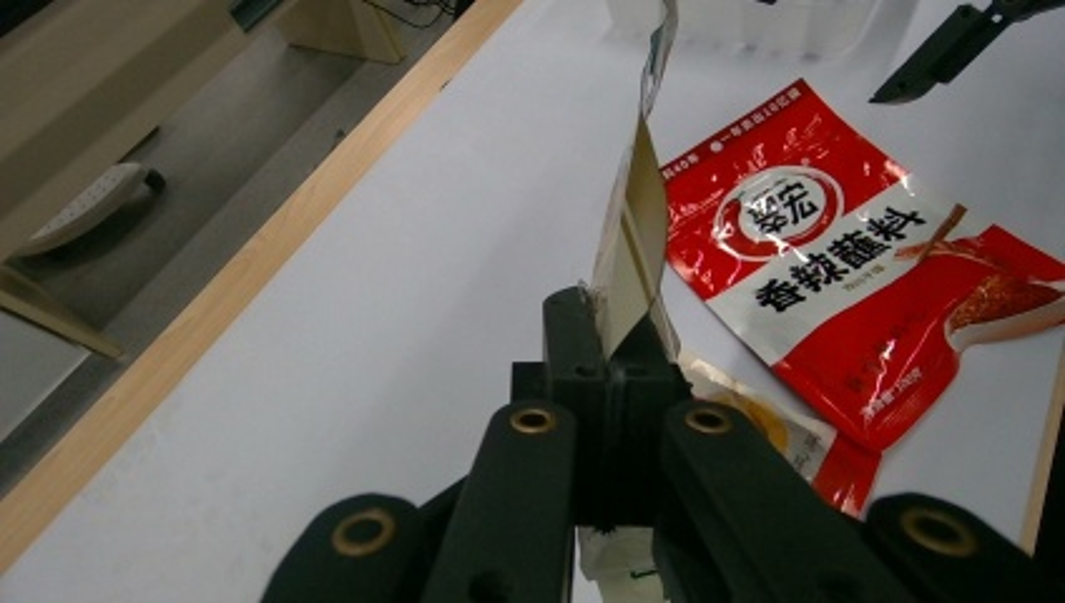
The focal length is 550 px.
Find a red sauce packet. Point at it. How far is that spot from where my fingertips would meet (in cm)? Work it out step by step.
Where the fingertips would meet: at (582, 332), depth ≈ 11.2 cm
Red sauce packet: at (860, 280), depth ≈ 31.1 cm
Ahead = object depth - fingertip depth = 31.1 - 11.2 = 19.9 cm
Right of the fingertips ≈ 17.9 cm
Down from the fingertips ≈ -1.8 cm
Distance = √(ahead² + right² + down²) = √(19.9² + 17.9² + (-1.8)²) = 26.8 cm
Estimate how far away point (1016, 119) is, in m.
0.354
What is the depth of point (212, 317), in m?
0.472
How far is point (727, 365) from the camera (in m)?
0.316
